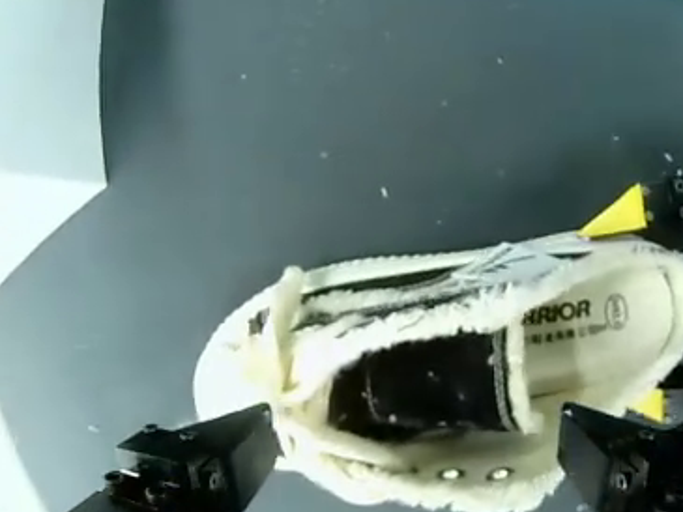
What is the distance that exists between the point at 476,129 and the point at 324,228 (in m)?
0.10

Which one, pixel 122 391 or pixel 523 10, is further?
pixel 122 391

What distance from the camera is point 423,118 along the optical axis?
0.20 metres

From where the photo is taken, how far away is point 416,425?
141mm

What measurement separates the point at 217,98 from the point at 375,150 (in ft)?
0.38

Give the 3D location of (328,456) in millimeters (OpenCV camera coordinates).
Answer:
(-8, 76, 138)

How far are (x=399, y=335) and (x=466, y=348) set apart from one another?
0.098 ft

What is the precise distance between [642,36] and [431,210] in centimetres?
18.1

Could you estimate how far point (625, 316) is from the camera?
151mm

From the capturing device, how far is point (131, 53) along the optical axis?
0.859 feet

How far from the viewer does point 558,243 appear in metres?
0.16

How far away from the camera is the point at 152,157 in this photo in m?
0.25

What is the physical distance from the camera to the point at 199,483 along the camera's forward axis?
6.8cm

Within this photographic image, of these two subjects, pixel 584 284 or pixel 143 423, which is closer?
pixel 584 284

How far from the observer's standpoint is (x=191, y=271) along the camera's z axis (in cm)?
24.4

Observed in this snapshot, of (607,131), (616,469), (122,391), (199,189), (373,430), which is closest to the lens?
(616,469)

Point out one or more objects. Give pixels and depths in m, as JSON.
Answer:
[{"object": "shoe", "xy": [442, 378], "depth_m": 0.137}]

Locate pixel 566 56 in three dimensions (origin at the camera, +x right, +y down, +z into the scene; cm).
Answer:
(12.3, -11.8, 18.0)
